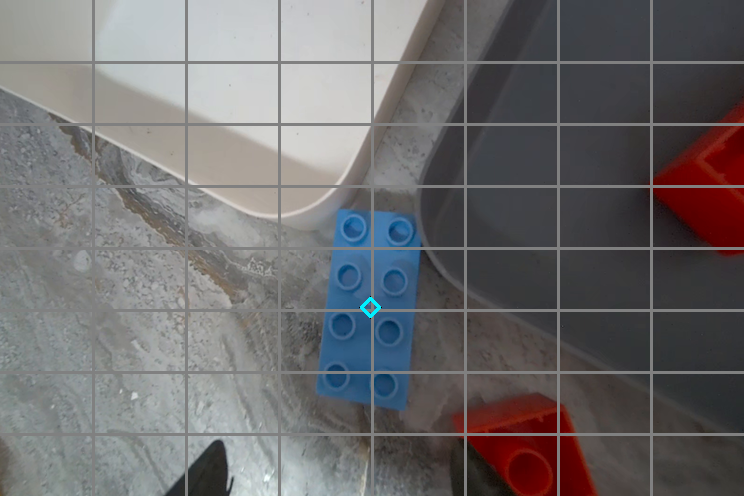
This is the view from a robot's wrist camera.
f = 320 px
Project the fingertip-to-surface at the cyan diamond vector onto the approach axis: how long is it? ~32 mm
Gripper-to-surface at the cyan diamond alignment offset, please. Right by 13 mm and up by 29 mm
